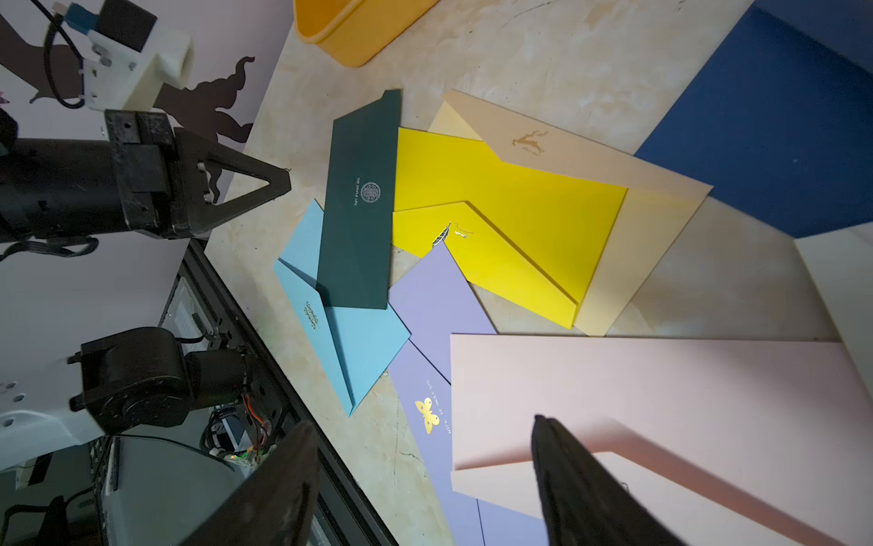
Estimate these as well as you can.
When handing tools across in bottom-to-top image order, which of the pink envelope at (729, 429) or the light blue envelope at (356, 338) passes over last?
Answer:
the light blue envelope
Suppose the lens is sharp at the distance of the pink envelope at (729, 429). Is the lilac envelope at (432, 298) blurry from being behind the focus or in front of the focus?
Answer:
behind the focus
Using a camera frame where z increases straight out from the lens, is the z value of the light blue envelope at (356, 338) larger than that of the pink envelope at (729, 429)?
Answer:
yes
Which of the light blue envelope at (356, 338) or the pink envelope at (729, 429) survives longer if the picture is cropped downward from its top?
Answer:
the pink envelope
To start with the leftmost of the two items in the image, which should the arm pick up, the lilac envelope at (432, 298) or the pink envelope at (729, 429)?
Answer:
the lilac envelope
Suppose the lilac envelope at (432, 298) leans over sideways onto the pink envelope at (729, 429). Which side of the lilac envelope at (432, 298) should be propped, left or right, camera's view?
Answer:
right
